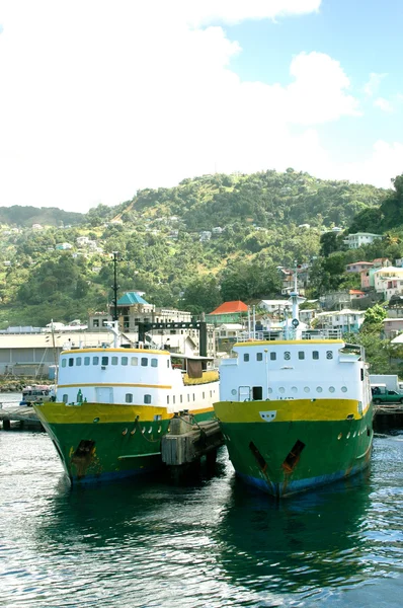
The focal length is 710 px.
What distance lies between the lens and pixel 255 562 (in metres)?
24.1

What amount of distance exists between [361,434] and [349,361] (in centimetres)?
515

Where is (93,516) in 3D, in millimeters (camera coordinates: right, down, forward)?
(-4599, 9046, 30484)

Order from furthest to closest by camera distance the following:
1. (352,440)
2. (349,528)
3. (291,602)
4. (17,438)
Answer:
1. (17,438)
2. (352,440)
3. (349,528)
4. (291,602)

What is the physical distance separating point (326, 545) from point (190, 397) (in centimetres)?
2216

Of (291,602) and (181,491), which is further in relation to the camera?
(181,491)

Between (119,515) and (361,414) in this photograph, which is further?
(361,414)

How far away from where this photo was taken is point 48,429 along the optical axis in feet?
123

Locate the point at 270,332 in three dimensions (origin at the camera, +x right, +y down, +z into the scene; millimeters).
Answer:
(3557, 1480, 36656)

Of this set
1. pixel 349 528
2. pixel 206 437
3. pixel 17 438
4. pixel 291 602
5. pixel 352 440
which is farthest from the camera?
pixel 17 438

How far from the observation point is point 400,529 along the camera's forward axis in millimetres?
27734

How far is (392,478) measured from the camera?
3769 centimetres

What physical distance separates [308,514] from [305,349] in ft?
27.4

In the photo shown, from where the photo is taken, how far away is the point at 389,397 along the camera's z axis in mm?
68375

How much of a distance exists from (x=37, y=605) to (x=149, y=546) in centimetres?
575

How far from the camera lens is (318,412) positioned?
104 feet

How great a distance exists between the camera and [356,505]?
103ft

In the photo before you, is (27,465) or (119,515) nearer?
(119,515)

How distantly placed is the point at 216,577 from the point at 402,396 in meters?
49.2

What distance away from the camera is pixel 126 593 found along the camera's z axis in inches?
856

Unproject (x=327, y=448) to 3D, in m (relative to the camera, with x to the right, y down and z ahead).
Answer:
(5.78, 6.61, 32.75)

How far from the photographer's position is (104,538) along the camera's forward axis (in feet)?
89.3

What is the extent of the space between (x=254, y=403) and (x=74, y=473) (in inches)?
422
